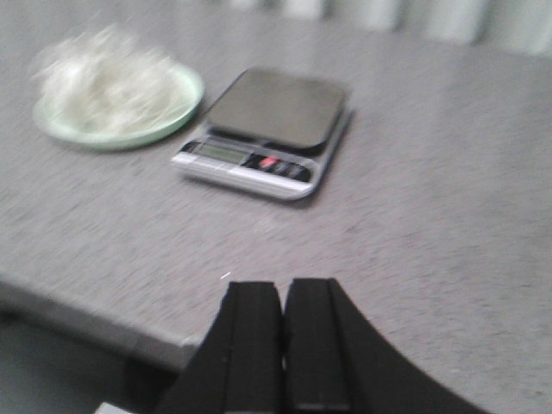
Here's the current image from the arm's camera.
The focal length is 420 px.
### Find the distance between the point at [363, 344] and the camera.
around 8.3 cm

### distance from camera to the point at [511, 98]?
around 58.0 cm

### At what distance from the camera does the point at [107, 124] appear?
around 45.9 cm

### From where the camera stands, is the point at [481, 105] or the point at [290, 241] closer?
the point at [290, 241]

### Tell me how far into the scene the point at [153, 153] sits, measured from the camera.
around 46.4 cm

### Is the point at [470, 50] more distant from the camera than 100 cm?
no

